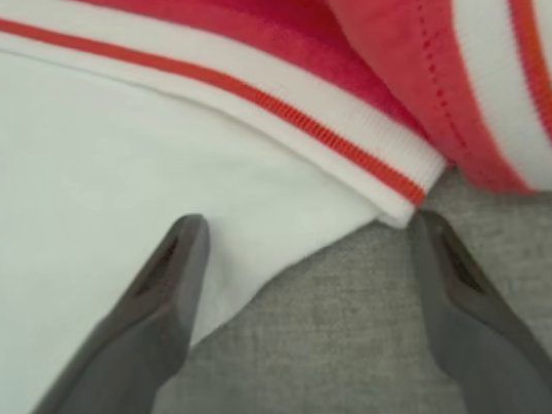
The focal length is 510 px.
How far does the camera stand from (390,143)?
3.91 inches

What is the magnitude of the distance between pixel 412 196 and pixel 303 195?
2.2 cm

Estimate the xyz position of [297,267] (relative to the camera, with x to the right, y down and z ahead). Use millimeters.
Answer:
(4, 12, 101)

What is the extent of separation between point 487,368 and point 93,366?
5.6 cm

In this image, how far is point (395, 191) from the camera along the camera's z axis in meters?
0.10

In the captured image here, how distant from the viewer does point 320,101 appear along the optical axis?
0.10 metres

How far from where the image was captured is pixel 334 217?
0.10 m

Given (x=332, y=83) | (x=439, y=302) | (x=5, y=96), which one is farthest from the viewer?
(x=5, y=96)

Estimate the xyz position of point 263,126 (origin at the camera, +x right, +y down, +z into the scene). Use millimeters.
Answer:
(-3, -17, 107)

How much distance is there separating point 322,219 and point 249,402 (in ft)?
0.12

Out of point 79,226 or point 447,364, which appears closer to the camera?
point 447,364

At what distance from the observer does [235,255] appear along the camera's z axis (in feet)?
0.34

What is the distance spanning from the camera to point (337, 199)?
10.1 cm

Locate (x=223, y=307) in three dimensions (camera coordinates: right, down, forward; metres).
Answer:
(-0.010, 0.020, 0.101)

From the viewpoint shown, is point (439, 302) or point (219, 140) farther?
point (219, 140)

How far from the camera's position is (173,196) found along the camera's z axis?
0.11m

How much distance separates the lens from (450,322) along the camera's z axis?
3.15 inches

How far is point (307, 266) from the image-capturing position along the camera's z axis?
10.0cm

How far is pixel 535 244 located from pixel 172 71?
8.5 centimetres

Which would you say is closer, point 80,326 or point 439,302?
point 439,302

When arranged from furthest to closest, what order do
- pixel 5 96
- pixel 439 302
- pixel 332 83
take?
1. pixel 5 96
2. pixel 332 83
3. pixel 439 302
